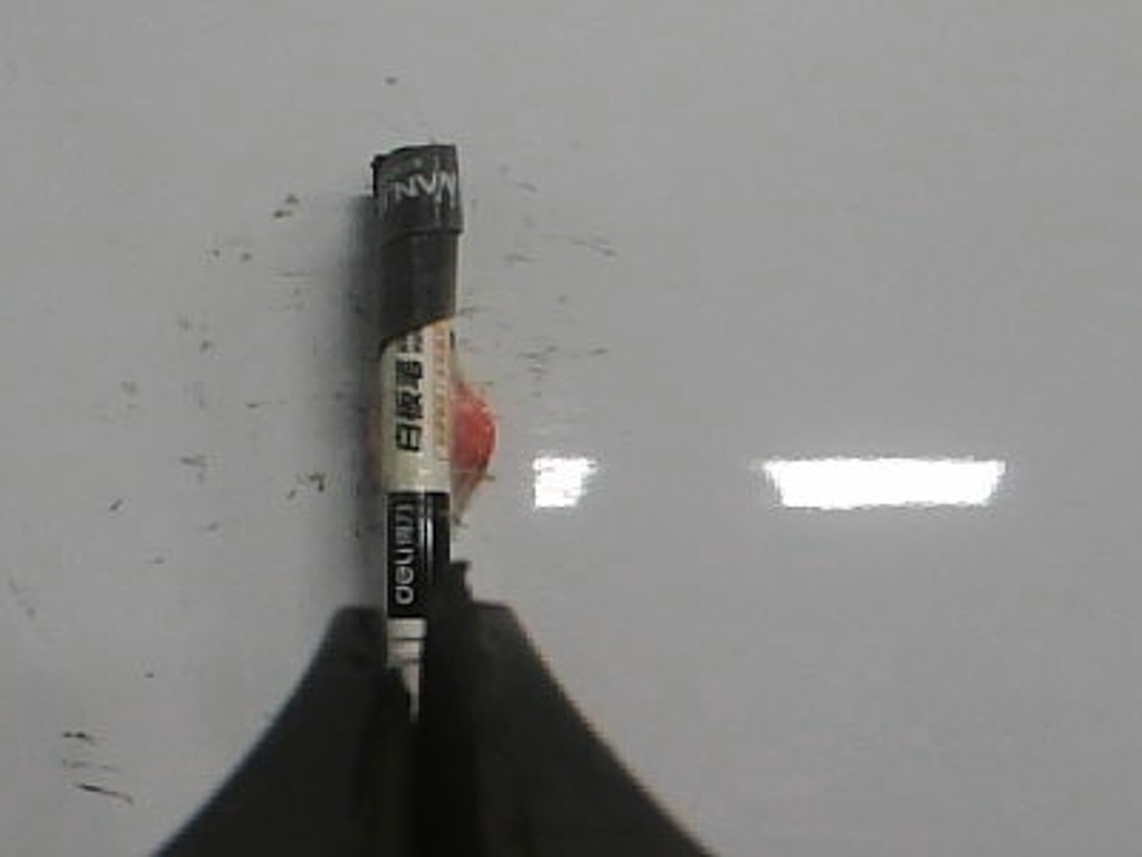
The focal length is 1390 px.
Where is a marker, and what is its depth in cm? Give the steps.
Position in the image: (417, 177)
Edges: (377, 419), (454, 418)
Apparent span = √((454 - 377)² + (419 - 418)²) = 77 px
Real span ≈ 1.4 cm
Distance from the camera = focal length · real span / apparent span = 1390 · 1.4 / 77 = 25.3 cm
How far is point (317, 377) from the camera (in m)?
0.343
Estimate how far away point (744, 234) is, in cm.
35.0
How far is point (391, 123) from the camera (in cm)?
35.0
